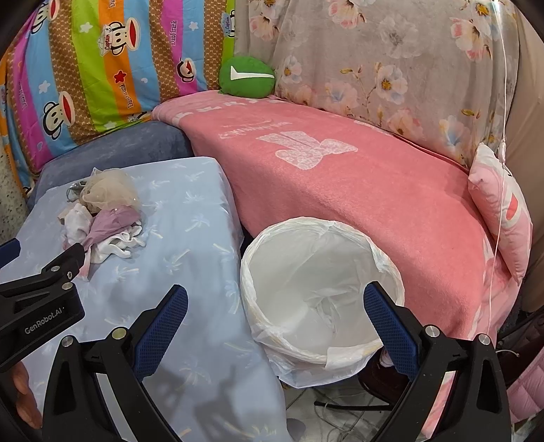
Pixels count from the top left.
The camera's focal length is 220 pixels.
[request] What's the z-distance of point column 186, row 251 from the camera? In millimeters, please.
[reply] I'd say 328 millimeters.
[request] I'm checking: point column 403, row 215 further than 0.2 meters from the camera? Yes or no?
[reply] Yes.
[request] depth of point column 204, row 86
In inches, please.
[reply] Approximately 43.3 inches.
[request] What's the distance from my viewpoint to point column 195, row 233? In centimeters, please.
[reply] It's about 36.1 centimeters away.
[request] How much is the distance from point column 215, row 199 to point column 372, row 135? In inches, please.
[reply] roughly 26.7 inches
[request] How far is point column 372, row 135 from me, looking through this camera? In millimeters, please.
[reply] The depth is 760 millimeters.
